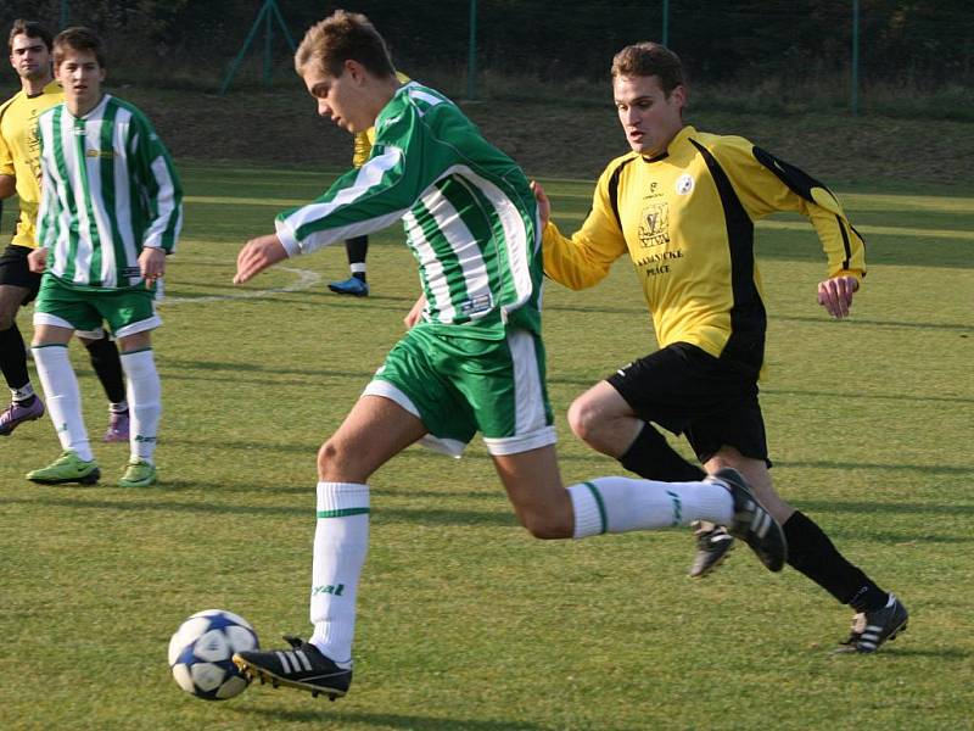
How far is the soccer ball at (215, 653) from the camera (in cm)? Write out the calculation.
Endpoints: (168, 646), (258, 646)
Real span ~ 24.0 cm
Span in the image = 258 - 168 = 90 px
Focal length ~ 3170 px
Distance = focal length * real span / span in the image = 3170 * 24.0 / 90 = 845.3 cm
